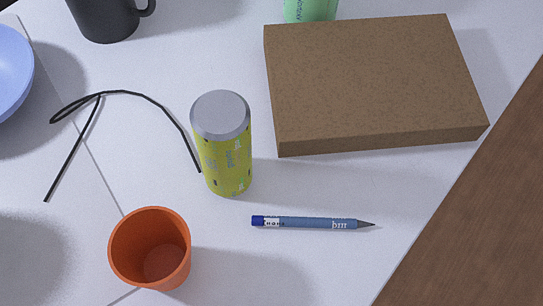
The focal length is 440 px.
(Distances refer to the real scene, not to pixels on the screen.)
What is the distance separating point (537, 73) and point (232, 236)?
149.1 cm

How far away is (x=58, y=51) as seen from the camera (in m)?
0.573

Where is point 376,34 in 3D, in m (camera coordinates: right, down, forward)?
(0.131, -0.148, 0.550)

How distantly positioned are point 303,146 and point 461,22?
317 millimetres

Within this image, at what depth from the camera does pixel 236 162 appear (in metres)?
0.411

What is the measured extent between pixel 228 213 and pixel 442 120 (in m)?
0.261

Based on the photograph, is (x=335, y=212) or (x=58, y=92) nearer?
(x=335, y=212)

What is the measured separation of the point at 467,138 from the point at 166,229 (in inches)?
14.03

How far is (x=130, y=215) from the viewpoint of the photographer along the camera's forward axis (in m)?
0.387

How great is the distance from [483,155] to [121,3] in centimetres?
120.4

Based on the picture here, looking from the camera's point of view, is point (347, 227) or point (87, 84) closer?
point (347, 227)

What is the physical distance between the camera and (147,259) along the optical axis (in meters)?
0.442

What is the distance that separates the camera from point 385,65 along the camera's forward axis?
1.731 feet

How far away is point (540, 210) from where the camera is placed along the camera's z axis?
1.289 m

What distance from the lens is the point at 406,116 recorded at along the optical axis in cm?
49.4

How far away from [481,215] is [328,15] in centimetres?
95.8

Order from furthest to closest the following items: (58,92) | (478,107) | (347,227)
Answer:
(58,92), (478,107), (347,227)

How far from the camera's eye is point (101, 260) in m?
0.445

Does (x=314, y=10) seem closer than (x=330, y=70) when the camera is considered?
No

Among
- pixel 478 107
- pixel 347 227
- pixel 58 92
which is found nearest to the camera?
pixel 347 227

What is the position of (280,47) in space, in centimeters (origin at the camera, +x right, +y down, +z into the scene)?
(1.1, -13.0, 53.7)

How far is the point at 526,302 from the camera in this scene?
3.822 feet

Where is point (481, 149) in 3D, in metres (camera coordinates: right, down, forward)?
(0.663, -0.011, 1.381)
